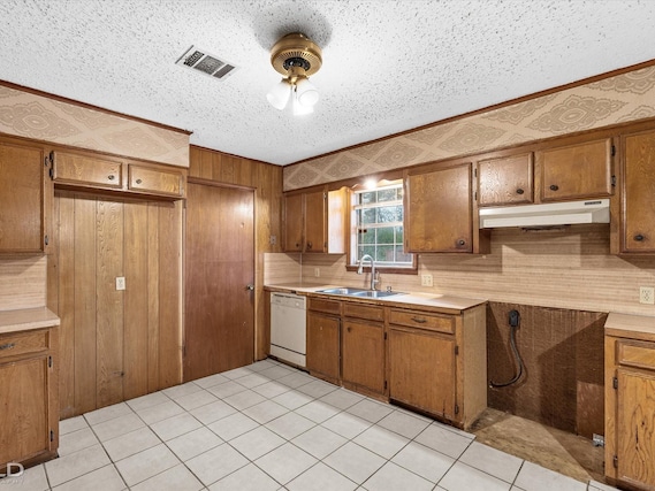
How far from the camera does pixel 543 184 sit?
98.6 inches

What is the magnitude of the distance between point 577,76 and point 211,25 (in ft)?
7.65

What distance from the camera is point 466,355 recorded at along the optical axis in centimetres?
261

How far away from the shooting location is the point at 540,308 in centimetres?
270

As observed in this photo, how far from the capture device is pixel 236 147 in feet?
12.2

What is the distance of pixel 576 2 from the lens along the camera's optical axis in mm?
1632

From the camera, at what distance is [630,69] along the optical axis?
7.24 feet

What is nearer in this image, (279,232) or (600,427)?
(600,427)

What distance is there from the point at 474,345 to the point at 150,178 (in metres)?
3.12

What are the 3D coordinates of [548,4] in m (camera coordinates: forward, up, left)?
(1.63, 1.14, -1.04)

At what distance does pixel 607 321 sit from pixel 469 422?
3.91 ft

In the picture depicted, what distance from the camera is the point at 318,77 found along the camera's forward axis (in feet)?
7.44

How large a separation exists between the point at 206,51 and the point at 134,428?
2709mm

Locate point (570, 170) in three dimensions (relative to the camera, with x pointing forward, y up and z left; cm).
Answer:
(240, 52, -167)

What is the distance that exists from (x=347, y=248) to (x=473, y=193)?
5.47 feet

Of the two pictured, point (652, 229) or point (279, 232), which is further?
point (279, 232)

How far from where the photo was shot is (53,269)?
258cm

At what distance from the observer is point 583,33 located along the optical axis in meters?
1.86

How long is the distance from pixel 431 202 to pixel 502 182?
588 millimetres

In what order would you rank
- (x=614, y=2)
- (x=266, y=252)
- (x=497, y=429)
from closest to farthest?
(x=614, y=2)
(x=497, y=429)
(x=266, y=252)

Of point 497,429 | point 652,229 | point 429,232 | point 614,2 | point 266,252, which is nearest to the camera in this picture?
point 614,2

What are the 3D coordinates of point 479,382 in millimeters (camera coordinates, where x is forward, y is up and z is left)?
(2804, -1119, -1235)

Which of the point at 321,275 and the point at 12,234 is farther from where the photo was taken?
the point at 321,275
